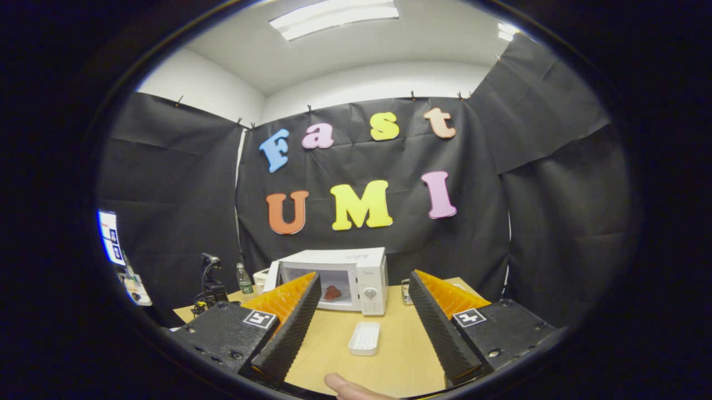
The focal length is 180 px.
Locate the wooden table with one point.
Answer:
[389, 344]

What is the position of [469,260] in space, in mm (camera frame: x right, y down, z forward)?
(671, 391, 879)

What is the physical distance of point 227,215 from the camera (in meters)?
1.035

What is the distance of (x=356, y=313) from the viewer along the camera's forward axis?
0.592 meters

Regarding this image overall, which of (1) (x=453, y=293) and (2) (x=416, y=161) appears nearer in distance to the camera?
(1) (x=453, y=293)

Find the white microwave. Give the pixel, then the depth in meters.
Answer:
(356, 272), 0.571 meters

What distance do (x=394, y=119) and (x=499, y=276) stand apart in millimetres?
1400

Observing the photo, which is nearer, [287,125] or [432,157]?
[432,157]

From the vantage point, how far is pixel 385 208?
104.9 cm

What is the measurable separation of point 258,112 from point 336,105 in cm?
121.4

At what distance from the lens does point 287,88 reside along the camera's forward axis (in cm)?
164.3

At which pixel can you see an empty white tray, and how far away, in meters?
[365, 338], 0.380 meters

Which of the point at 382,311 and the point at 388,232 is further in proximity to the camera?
the point at 388,232

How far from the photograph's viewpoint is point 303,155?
3.824ft

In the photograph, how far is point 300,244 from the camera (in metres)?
1.080

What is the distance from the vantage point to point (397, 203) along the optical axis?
40.94 inches

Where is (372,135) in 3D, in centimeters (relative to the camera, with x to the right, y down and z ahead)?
(10.4, -51.7, 112.6)

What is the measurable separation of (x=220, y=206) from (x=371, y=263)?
1.144 m

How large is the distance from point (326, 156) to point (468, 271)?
1243 millimetres

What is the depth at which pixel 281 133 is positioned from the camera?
1182 mm
